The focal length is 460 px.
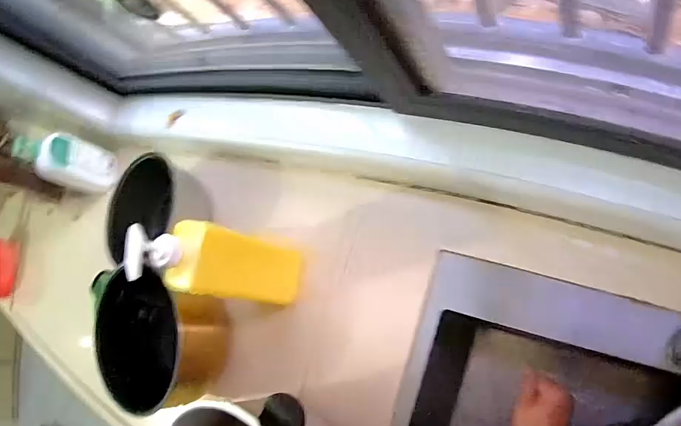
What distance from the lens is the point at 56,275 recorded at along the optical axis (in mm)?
1067

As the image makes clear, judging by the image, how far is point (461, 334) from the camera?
0.714 meters

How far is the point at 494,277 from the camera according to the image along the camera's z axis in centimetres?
54.7

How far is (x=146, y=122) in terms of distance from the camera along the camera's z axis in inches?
35.13

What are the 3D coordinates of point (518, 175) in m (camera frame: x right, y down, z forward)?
(0.196, -0.045, 0.482)

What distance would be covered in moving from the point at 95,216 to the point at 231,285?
66.1 centimetres

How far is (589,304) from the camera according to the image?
19.29 inches

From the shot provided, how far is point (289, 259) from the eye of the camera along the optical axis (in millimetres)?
612

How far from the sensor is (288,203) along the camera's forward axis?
714mm

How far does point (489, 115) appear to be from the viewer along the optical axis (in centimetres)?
46.7

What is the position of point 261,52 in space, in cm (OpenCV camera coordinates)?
(-15.0, -28.6, 77.7)

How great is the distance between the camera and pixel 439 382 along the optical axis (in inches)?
28.42

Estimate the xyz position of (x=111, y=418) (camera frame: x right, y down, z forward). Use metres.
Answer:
(-0.500, 0.391, 0.796)
